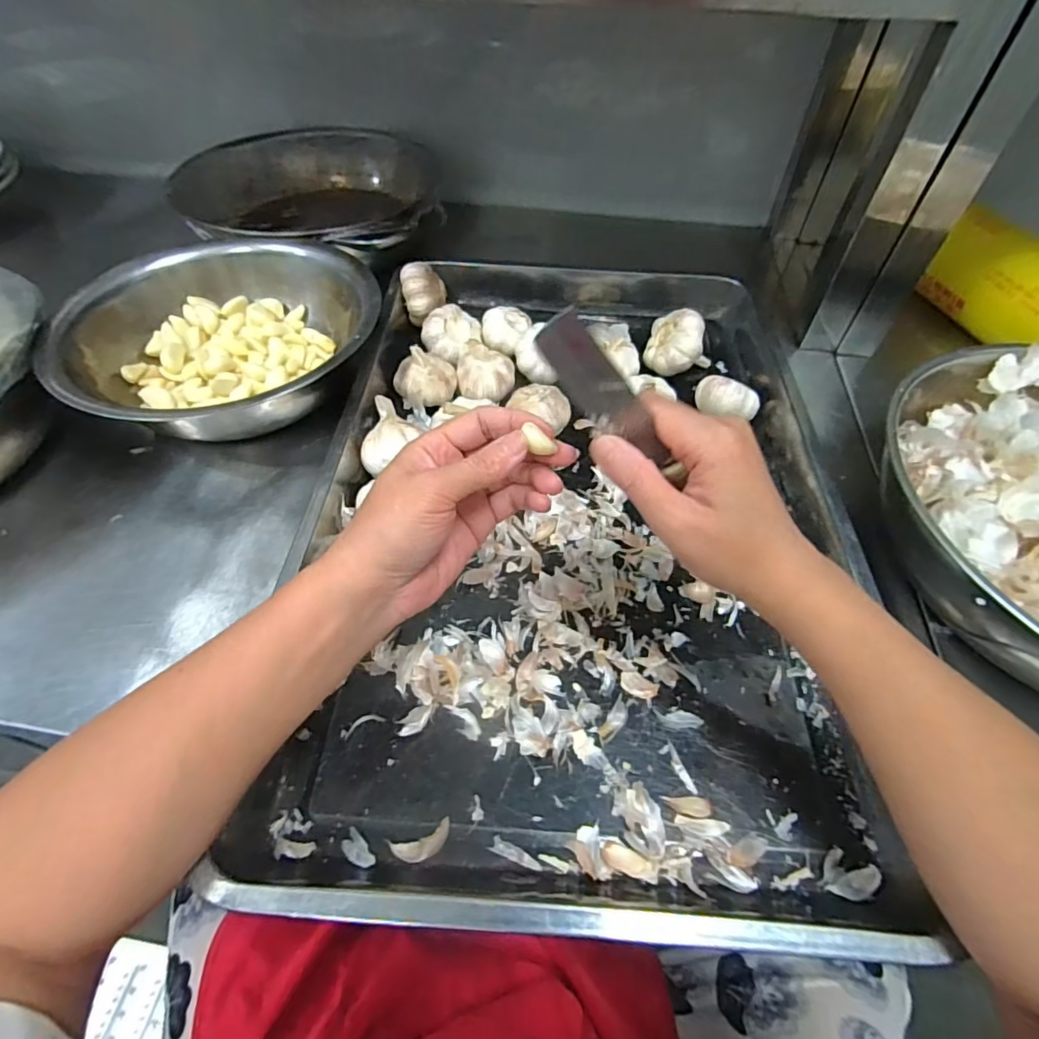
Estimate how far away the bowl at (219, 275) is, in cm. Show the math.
Endpoints: (38, 341), (367, 341)
True size ≈ 30.6 cm
Apparent size = 367 − 38 = 329 px
Focal length ≈ 520 px
Distance = focal length × true size / apparent size = 520 × 30.6 / 329 = 48.4 cm
